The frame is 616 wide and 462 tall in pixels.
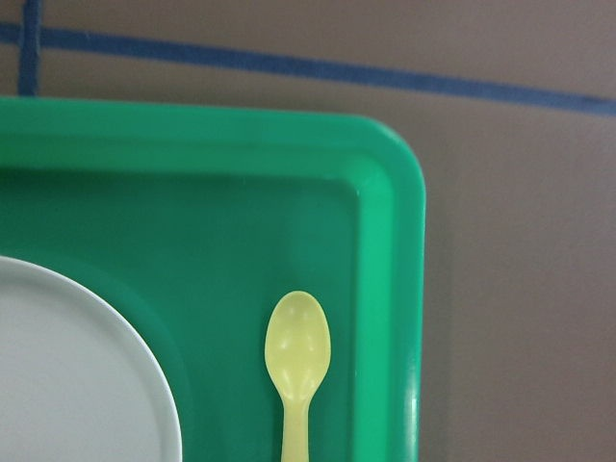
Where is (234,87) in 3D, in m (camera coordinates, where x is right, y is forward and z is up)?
(-0.060, 0.246, 0.075)

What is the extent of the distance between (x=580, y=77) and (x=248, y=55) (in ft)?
0.65

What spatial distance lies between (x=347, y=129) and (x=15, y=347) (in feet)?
0.62

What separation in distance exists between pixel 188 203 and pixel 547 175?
206mm

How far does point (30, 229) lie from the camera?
225 millimetres

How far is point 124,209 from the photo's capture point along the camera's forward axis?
233 millimetres

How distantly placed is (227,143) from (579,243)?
0.703ft

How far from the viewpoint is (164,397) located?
0.23 metres

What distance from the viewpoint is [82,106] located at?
0.669ft

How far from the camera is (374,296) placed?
25.0 centimetres

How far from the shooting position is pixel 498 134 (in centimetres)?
27.6

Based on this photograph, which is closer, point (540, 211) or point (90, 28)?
point (90, 28)

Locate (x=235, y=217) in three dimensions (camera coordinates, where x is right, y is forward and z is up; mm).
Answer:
(-59, 243, 7)

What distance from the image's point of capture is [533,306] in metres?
0.28

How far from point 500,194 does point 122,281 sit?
0.21 m

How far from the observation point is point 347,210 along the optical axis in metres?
0.25

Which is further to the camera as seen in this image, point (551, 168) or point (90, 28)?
point (551, 168)

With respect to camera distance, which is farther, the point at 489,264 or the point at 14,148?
the point at 489,264

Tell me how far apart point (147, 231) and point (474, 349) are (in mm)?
191

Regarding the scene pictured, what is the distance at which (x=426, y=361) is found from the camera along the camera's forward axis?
267 mm

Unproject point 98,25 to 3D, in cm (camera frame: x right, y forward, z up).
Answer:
(-12.6, 23.5, 10.3)
